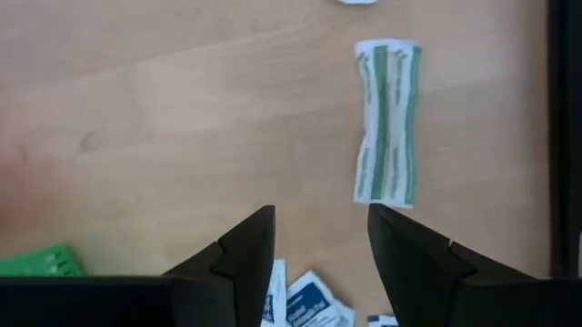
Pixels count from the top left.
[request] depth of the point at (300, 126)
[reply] Somewhere near 16.8 cm.
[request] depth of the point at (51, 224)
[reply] Somewhere near 21.6 cm.
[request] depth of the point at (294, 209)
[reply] Somewhere near 18.0 cm.
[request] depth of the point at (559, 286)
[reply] Somewhere near 3.8 cm.
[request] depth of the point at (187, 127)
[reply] Somewhere near 18.0 cm.
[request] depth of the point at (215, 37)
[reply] Somewhere near 16.5 cm.
